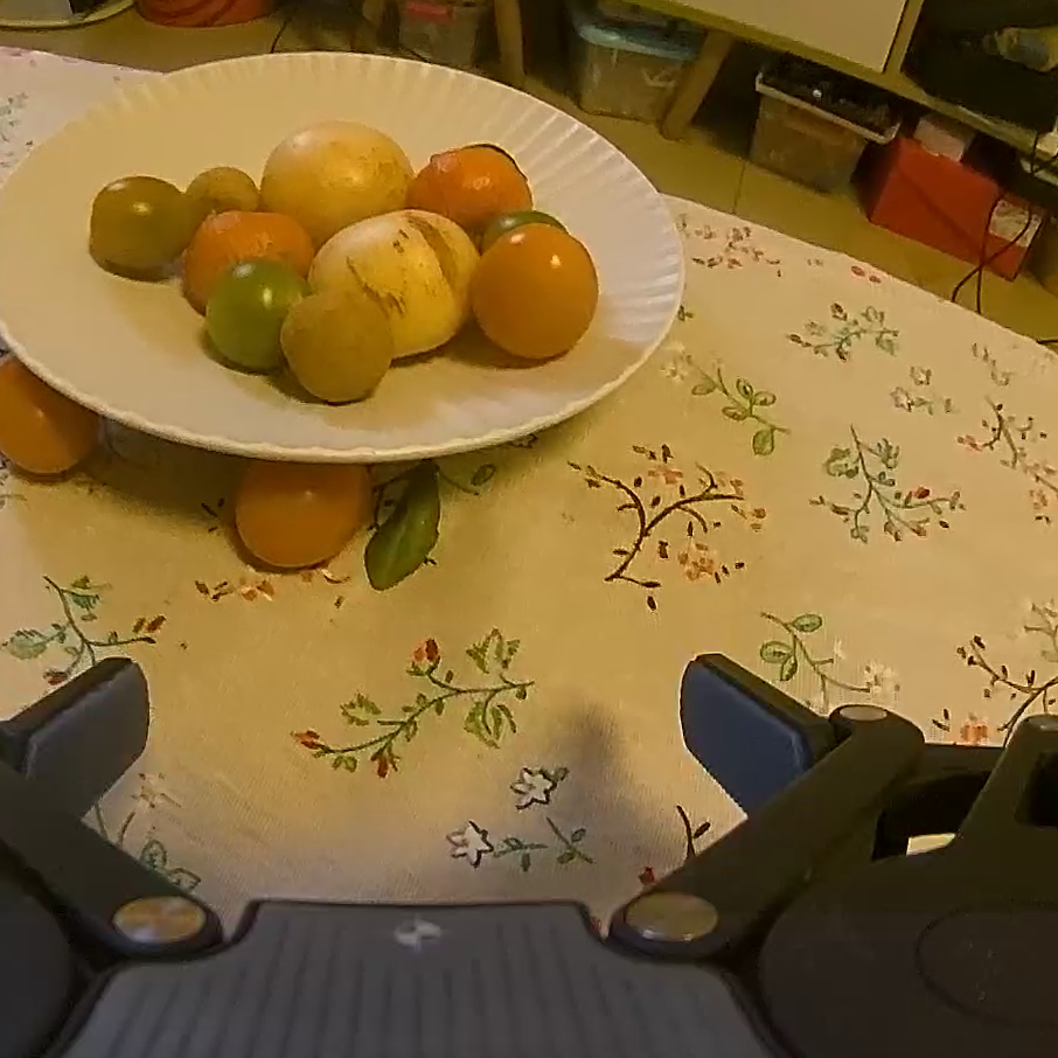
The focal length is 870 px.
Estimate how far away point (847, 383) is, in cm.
26.6
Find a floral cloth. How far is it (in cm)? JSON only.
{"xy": [860, 489], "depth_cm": 23.7}
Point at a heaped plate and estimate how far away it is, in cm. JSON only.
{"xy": [113, 342], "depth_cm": 21.5}
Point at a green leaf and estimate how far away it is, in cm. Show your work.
Position in the image: (398, 548)
Endpoints: (374, 589), (438, 483)
Size in the image = √((438 - 374)² + (589 - 483)²) = 124 px
Actual size ≈ 3.2 cm
Depth = focal length · actual size / size in the image = 870 · 3.2 / 124 = 22.5 cm
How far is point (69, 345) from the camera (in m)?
0.203
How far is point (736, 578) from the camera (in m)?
0.212
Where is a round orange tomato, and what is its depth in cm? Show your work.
Position in the image: (535, 279)
Endpoints: (493, 342), (577, 241)
Size in the image = √((577 - 493)² + (342 - 241)²) = 131 px
Actual size ≈ 3.4 cm
Depth = focal length · actual size / size in the image = 870 · 3.4 / 131 = 22.6 cm
